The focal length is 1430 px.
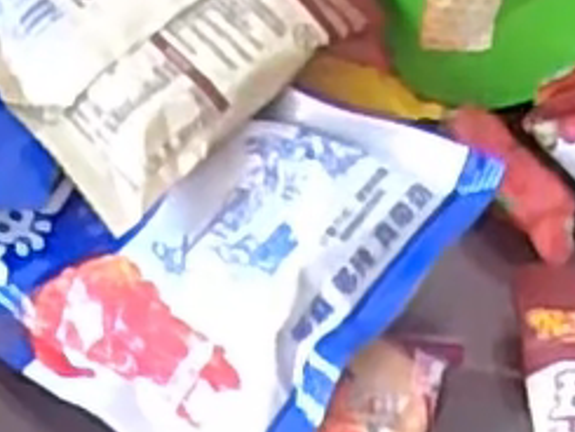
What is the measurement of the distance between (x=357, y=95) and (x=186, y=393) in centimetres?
11.0

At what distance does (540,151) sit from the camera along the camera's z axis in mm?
408

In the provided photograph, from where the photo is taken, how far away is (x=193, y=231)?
0.369m

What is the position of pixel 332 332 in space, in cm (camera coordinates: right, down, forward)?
(1.1, 2.9, 35.4)

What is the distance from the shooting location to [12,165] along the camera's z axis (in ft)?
1.288

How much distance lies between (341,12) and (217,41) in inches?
1.57

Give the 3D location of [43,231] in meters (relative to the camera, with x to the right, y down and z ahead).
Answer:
(-0.066, 0.004, 0.384)

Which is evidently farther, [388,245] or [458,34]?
[458,34]

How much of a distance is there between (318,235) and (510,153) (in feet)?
0.248

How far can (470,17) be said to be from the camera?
0.406 metres

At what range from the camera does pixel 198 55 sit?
0.368 metres

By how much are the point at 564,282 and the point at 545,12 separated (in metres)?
0.075

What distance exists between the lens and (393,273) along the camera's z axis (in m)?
0.364

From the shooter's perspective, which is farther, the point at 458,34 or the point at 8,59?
the point at 458,34

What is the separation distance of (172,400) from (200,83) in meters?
0.081

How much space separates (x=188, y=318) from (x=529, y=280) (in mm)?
96

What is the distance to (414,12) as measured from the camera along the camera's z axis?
1.337 ft

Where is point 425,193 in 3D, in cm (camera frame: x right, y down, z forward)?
(3.6, -0.6, 37.2)

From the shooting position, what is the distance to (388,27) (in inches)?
16.39

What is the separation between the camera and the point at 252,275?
35.9 centimetres

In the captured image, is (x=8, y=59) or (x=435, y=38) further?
(x=435, y=38)
